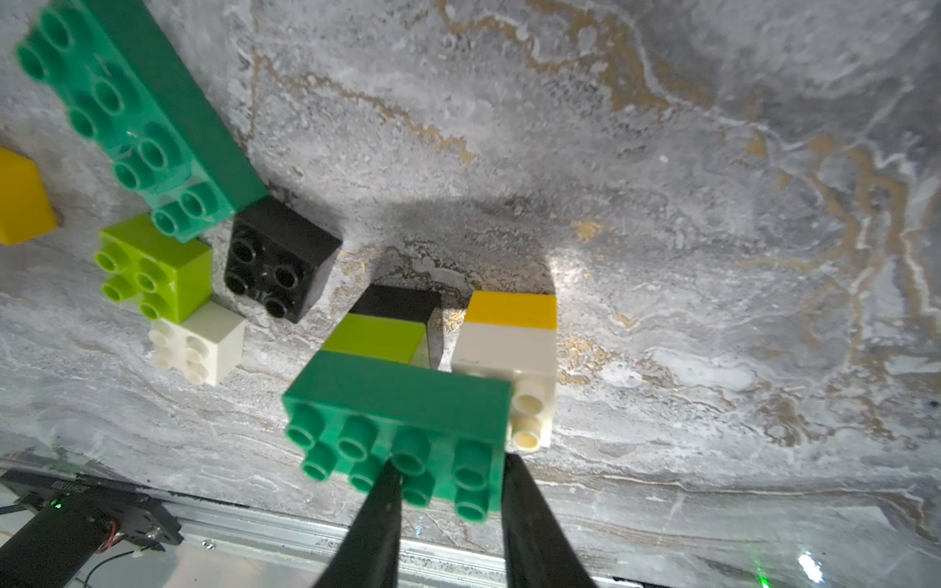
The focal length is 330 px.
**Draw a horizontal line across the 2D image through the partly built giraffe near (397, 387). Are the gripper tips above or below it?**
below

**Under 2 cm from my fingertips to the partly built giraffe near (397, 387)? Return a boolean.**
false

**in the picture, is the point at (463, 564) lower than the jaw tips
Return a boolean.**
true

